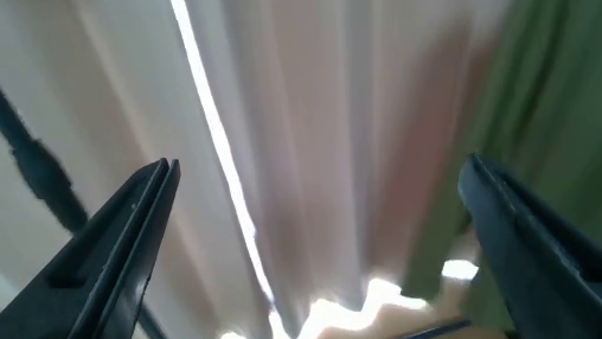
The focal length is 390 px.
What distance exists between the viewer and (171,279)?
0.755 metres

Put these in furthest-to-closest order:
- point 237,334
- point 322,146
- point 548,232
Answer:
point 237,334, point 322,146, point 548,232

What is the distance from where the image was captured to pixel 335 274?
901 millimetres

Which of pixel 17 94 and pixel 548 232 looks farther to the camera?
pixel 17 94

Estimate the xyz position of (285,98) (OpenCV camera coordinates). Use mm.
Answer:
(-26, -107, 595)

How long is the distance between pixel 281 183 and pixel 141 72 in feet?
0.970

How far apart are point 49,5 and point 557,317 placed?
0.520 m

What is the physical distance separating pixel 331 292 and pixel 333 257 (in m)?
0.155

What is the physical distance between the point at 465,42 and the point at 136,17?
0.464 meters

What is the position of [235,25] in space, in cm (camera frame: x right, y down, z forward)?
(-8.0, -17.4, 46.9)

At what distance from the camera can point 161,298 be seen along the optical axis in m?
0.755

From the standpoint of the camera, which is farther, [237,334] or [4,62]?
[237,334]

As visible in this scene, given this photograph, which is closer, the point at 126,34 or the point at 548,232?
the point at 548,232

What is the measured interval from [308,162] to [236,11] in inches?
11.49

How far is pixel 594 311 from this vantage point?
93mm

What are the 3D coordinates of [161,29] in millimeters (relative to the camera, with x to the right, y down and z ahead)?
(-160, -161, 440)

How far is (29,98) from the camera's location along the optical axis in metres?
0.438

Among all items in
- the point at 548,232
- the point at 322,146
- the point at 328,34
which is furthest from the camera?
the point at 322,146

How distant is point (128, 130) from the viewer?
0.554 meters

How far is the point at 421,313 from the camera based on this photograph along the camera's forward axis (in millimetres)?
1017

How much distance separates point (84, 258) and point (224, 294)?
2.620ft

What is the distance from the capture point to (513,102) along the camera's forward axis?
496mm

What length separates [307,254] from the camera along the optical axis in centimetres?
85.7
